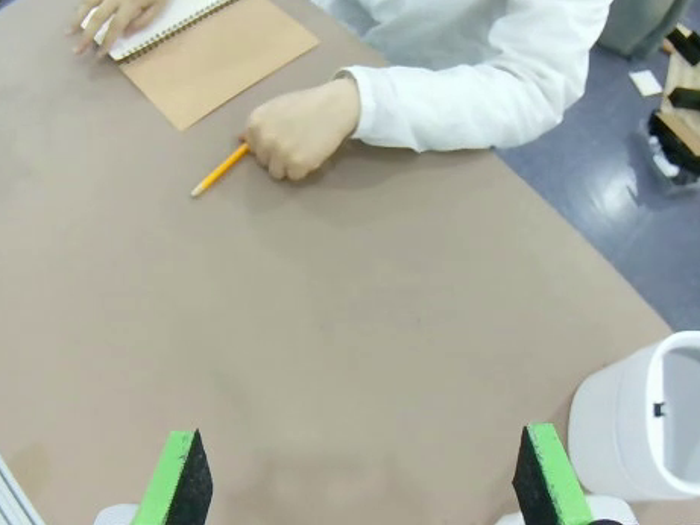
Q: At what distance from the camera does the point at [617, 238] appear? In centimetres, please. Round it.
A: roughly 164 centimetres
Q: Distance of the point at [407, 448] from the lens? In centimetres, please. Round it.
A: roughly 47 centimetres
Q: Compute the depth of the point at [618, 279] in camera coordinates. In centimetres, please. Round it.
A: roughly 55 centimetres
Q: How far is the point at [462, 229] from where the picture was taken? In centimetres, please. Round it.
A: roughly 56 centimetres
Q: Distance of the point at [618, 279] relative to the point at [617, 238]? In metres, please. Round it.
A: roughly 1.23 metres
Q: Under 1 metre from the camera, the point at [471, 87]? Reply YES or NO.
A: YES
